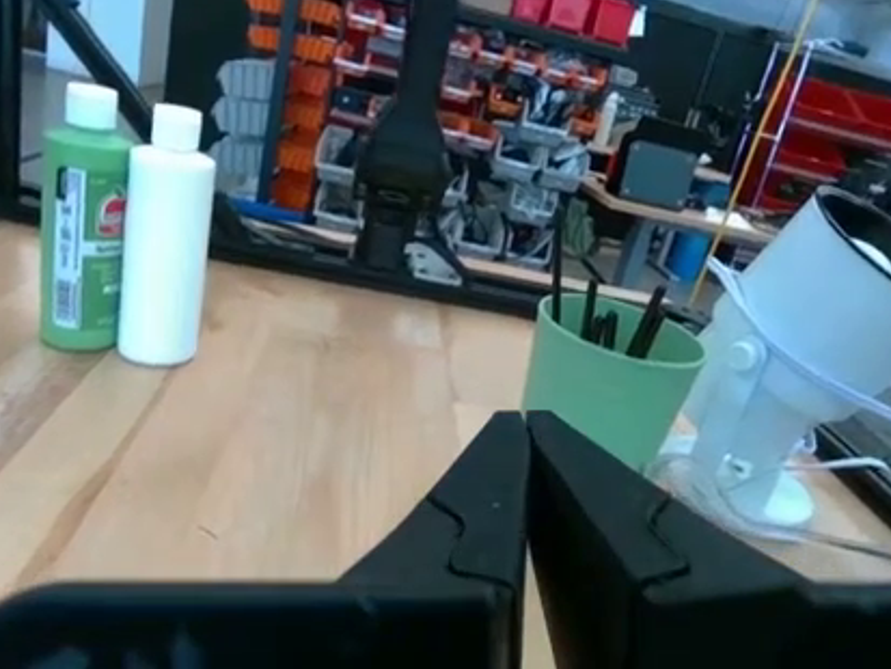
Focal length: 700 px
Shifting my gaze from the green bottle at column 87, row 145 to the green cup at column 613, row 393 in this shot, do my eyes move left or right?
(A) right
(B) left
(A)
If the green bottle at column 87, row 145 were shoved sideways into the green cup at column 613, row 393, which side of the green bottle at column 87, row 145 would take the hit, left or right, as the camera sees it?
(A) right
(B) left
(A)
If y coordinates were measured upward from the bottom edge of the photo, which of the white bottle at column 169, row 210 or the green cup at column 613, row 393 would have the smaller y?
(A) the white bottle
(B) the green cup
(B)
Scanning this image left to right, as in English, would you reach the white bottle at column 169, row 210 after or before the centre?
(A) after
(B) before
(B)
